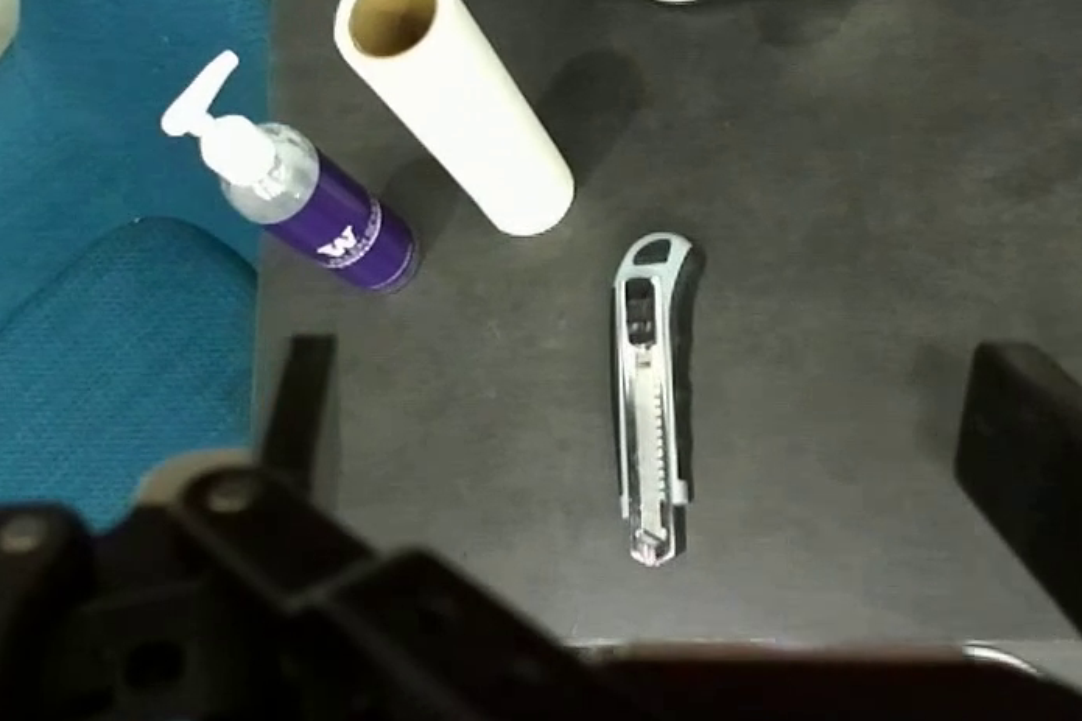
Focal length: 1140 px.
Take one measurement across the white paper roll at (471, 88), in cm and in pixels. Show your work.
True size ≈ 5.1 cm
Edge pixels: (409, 129), (505, 67)
Size in the image = sqrt((505 - 409)^2 + (129 - 67)^2) = 114 px
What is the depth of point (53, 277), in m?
1.34
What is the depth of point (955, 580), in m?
0.51
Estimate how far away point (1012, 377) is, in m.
0.15
